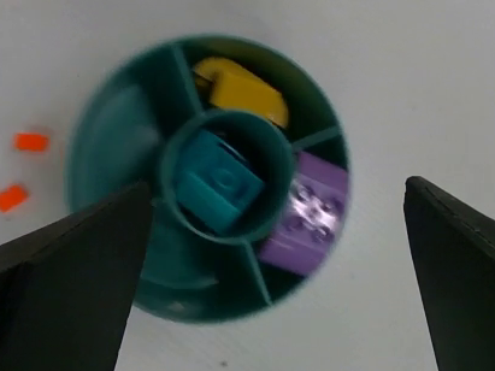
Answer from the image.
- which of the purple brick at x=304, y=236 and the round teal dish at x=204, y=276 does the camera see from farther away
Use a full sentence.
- Of the two, the purple brick at x=304, y=236 and the round teal dish at x=204, y=276, the farther is the round teal dish.
